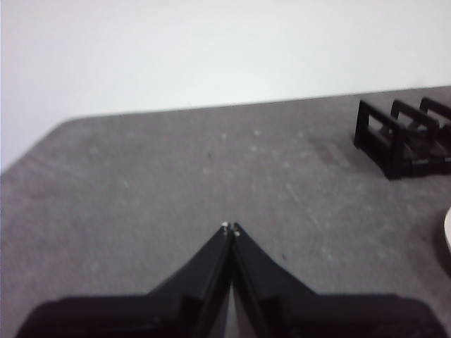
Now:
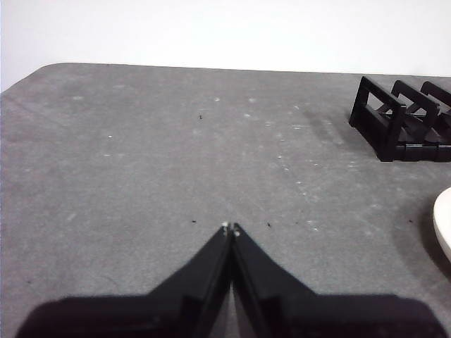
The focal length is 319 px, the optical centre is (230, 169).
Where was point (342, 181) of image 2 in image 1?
[352, 204]
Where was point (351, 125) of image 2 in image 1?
[356, 147]
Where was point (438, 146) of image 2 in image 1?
[444, 159]
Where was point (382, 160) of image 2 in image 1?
[390, 179]
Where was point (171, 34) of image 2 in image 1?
[176, 80]
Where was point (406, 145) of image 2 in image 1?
[412, 162]
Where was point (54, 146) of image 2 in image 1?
[75, 199]
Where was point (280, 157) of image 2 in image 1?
[289, 187]
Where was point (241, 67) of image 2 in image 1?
[244, 102]
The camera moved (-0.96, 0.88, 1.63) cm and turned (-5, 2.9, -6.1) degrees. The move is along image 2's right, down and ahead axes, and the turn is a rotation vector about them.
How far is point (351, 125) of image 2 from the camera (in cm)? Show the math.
Same point in image 1: (356, 147)
Lens distortion: small
With the camera's turn undone = (356, 147) rotated by (5, -2.9, 6.1) degrees = (342, 132)
Disparity in x = 342 - 351 = -9 px, too small to triangulate
Depth ≈ 51.2 cm
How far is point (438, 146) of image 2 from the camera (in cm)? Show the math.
Same point in image 1: (444, 159)
Lens distortion: small
With the camera's turn undone = (444, 159) rotated by (5, -2.9, 6.1) degrees = (423, 153)
Disparity in x = 423 - 438 = -15 px
Pixels from centre = 423 - 230 = 193 px
Depth = (focal length · move right - pixels from centre · move ahead) / disparity = (319 · (-0.96) - 193 · 1.63) / (-15) = (-306.24 - 314.59) / (-15) = -620.83 / (-15) = 41.4 cm
